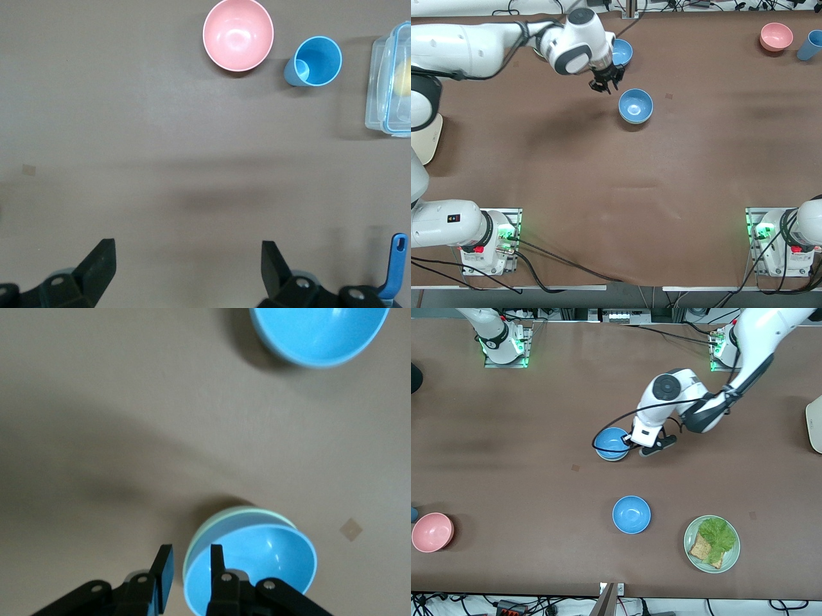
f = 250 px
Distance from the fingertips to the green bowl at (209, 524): 0.082 m.
